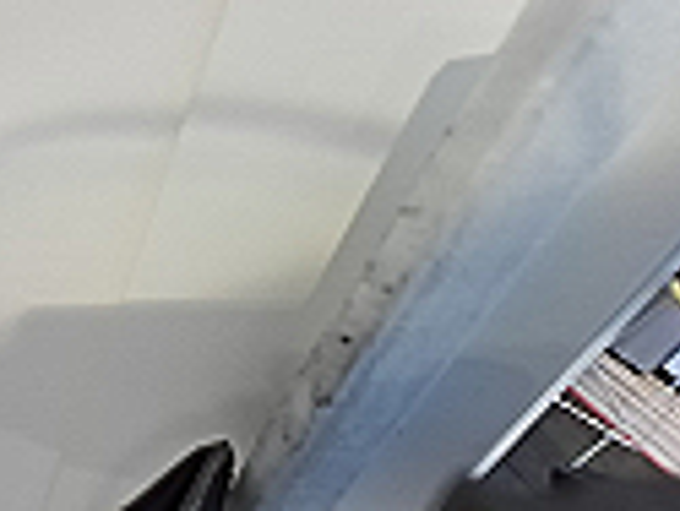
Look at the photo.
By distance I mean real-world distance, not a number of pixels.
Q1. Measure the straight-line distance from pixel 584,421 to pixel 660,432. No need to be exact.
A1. Approx. 0.4 meters.

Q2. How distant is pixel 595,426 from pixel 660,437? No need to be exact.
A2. Approx. 0.4 meters.

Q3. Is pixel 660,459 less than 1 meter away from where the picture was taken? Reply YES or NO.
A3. NO.

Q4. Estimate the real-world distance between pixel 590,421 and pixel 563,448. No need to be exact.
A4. Approx. 0.4 meters.

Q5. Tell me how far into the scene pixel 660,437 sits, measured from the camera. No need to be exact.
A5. Approx. 2.5 meters.

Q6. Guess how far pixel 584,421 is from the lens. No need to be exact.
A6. Approx. 2.5 meters.

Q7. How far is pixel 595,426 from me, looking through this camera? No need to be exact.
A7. Approx. 2.5 meters.

